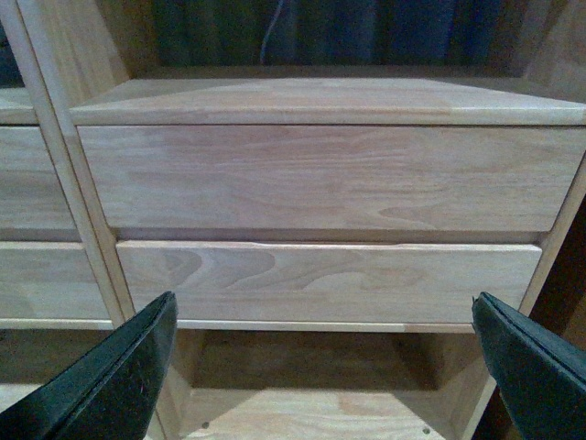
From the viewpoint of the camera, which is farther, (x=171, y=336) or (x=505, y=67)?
(x=505, y=67)

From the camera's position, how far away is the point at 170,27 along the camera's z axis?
0.680m

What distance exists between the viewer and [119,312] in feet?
1.780

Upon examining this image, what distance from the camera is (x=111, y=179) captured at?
0.423 meters

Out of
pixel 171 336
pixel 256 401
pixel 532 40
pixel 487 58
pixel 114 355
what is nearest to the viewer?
pixel 114 355

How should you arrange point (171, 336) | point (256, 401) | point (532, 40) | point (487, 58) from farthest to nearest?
point (256, 401), point (487, 58), point (532, 40), point (171, 336)

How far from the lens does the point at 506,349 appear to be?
8.7cm

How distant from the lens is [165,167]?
1.351 feet

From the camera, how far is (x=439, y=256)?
470 mm

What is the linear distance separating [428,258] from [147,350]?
1.451 feet

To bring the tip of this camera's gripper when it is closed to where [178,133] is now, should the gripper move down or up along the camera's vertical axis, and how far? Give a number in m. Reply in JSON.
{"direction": "up", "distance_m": 0.120}

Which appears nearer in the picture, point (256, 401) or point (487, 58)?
point (487, 58)

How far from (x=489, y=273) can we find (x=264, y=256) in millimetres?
301

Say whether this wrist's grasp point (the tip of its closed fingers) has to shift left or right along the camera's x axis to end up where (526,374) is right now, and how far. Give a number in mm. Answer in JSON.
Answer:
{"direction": "right", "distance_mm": 44}

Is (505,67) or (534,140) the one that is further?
(505,67)

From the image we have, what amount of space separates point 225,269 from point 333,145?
0.223m

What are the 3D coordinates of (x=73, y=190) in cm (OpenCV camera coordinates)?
(-26.2, -4.1, 43.1)

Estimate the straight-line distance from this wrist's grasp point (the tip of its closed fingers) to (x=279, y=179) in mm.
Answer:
325

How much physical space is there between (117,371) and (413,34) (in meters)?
0.786

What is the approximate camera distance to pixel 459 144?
38.8 centimetres

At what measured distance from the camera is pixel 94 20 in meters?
0.430

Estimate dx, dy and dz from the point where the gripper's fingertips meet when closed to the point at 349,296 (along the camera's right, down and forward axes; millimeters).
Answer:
(71, 79, 413)

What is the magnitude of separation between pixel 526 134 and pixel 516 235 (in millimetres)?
142

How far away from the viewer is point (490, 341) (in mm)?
93

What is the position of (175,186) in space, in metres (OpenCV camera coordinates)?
(-0.138, -0.044, 0.425)

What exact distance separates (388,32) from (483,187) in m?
0.438

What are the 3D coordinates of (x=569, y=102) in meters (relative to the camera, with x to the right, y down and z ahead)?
(0.296, -0.131, 0.387)
